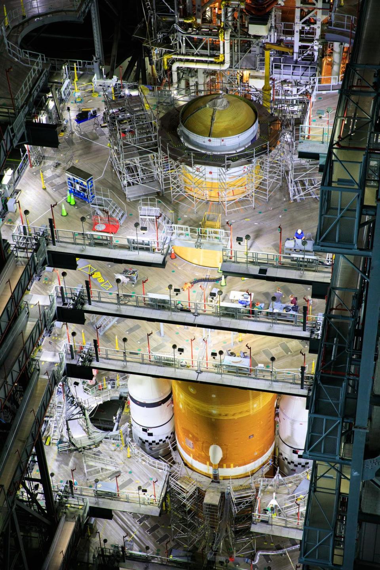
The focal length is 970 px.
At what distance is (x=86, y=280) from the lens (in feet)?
179

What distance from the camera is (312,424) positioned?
3312cm

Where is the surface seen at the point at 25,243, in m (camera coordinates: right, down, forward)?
(-8.20, -2.09, 48.31)

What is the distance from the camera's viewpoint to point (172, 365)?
52375 mm

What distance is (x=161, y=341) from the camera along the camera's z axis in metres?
54.1

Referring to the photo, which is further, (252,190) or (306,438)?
(252,190)

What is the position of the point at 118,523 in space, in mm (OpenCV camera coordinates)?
(-4253, 14174, 57531)

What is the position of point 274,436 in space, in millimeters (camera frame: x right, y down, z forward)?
(5015, 9028, 57625)

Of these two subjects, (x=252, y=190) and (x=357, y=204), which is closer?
(x=357, y=204)

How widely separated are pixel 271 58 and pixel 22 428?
92.0 feet

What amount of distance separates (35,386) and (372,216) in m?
22.7

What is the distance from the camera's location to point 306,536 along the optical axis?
3409 cm

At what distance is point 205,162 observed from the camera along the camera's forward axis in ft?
167

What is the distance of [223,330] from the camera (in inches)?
2018

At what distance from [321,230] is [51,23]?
147 feet

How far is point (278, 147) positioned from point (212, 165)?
4.72 metres

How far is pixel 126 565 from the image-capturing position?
54281 mm

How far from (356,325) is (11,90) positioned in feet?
79.7

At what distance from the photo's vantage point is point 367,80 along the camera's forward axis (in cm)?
3991

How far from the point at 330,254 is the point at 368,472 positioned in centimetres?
1899

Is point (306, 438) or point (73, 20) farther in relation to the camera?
point (73, 20)
